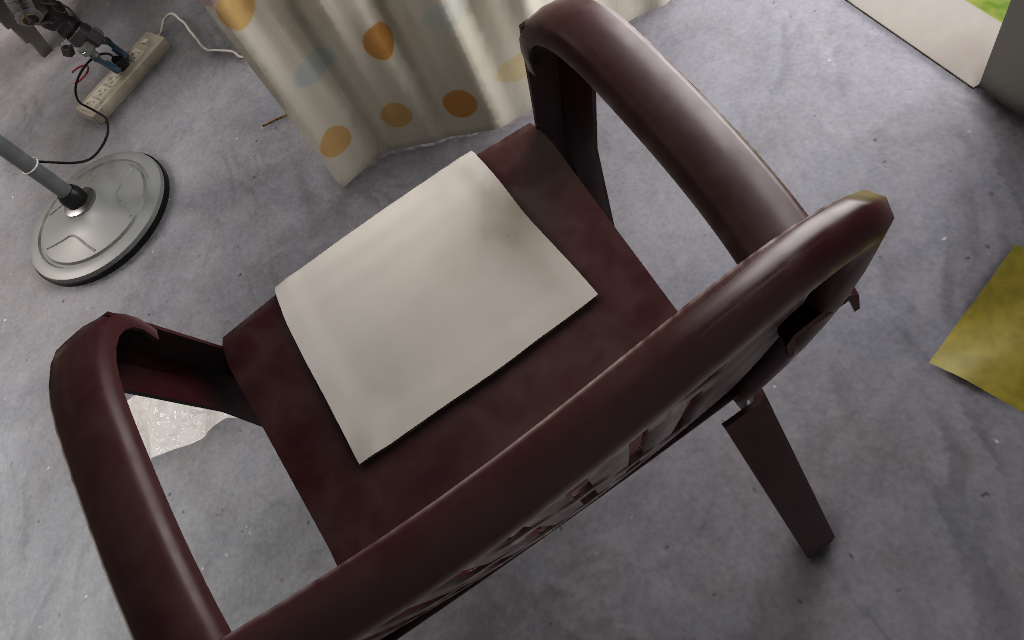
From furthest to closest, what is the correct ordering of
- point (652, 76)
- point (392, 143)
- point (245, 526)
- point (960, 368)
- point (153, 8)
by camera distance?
1. point (153, 8)
2. point (392, 143)
3. point (245, 526)
4. point (960, 368)
5. point (652, 76)

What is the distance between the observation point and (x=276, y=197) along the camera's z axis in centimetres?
155.2

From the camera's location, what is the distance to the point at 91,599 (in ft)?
4.024

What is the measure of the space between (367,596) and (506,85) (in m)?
1.268

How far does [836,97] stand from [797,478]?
2.592 ft

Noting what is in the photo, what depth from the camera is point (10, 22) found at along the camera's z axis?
2047 millimetres

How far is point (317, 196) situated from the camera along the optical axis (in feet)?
4.968

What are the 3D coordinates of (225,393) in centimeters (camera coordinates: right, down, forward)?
(-34.8, 8.9, 84.5)

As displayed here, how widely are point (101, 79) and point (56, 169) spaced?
1.053 ft

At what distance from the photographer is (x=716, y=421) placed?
1.041 meters

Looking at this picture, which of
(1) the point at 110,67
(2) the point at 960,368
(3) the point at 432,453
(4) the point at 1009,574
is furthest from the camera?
(1) the point at 110,67

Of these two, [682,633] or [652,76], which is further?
[682,633]

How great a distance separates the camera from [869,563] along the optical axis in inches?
35.48

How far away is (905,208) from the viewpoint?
3.618 feet

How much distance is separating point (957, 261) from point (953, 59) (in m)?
0.399

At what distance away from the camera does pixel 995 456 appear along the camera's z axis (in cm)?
91.3

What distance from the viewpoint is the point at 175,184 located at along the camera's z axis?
168.0cm

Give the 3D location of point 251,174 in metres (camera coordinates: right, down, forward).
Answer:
(-0.604, -0.337, 1.613)

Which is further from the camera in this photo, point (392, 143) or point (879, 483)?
point (392, 143)

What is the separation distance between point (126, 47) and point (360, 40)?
4.034 ft

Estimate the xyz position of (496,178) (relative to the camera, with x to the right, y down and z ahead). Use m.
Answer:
(-0.018, -0.162, 0.799)

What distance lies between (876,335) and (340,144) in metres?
1.035

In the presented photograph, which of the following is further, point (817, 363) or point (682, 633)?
point (817, 363)
